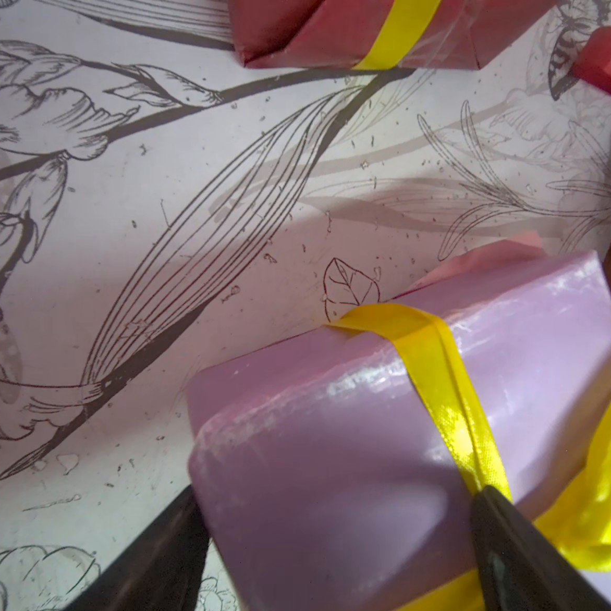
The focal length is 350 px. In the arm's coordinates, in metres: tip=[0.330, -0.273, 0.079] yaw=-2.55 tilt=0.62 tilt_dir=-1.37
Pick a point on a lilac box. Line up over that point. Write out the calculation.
Lilac box: at (333, 496)
Where the gripper would land: (343, 504)
Gap right in the image ≈ -0.006 m
Gap up in the image ≈ 0.008 m
Image right, in the arm's axes = (cos(yaw), sin(yaw)) = (cos(-2.55), sin(-2.55)) = (-0.830, -0.558)
Image up, in the arm's axes = (-sin(yaw), cos(yaw)) = (0.558, -0.830)
Move = gap right × image right + gap up × image up = -0.006 × (-0.830, -0.558) + 0.008 × (0.558, -0.830) = (0.009, -0.003) m
Target = tip + move = (0.330, -0.273) + (0.009, -0.003) = (0.339, -0.276) m
Length of the move = √(0.009² + (-0.003)²) = 0.009 m
Lined up before moving (within 0.02 m)? 0.009 < 0.02, so yes
